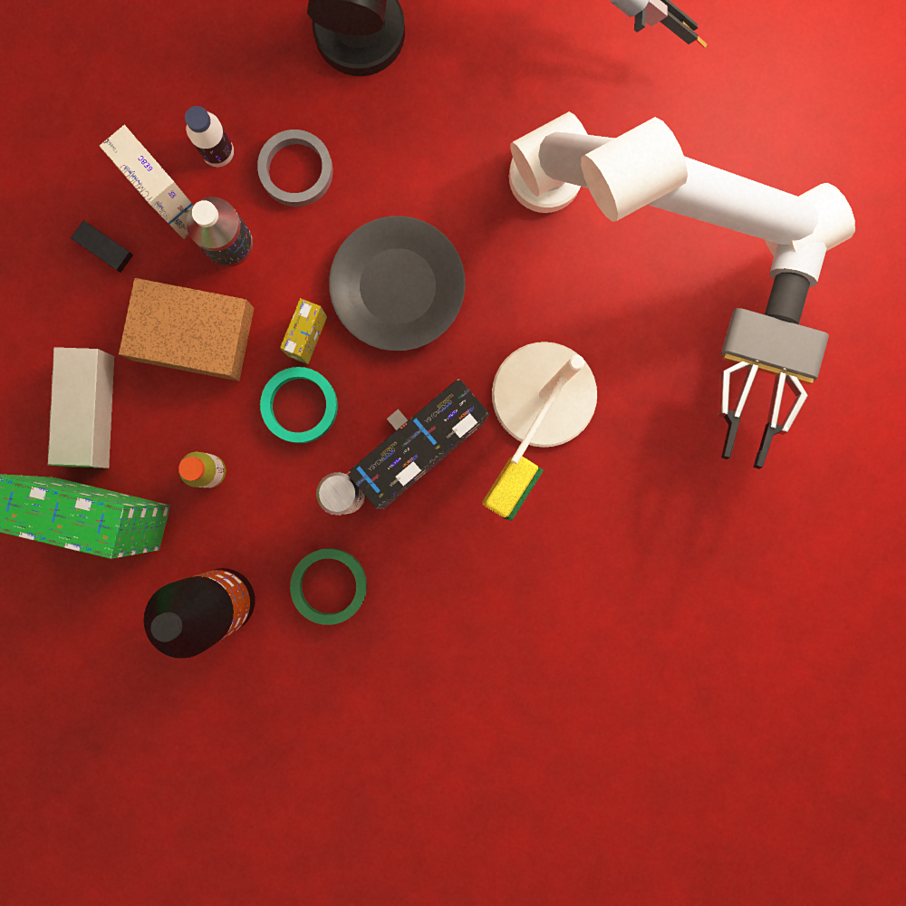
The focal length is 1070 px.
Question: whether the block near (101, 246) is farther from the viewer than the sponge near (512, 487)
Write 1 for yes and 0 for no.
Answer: 1

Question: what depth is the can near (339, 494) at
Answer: 1.33 metres

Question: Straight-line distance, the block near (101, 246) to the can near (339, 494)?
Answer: 0.49 metres

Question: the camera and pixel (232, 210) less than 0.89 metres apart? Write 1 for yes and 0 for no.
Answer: 0

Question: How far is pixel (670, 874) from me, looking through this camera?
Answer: 1.45 metres

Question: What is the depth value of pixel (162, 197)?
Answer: 1.31 metres

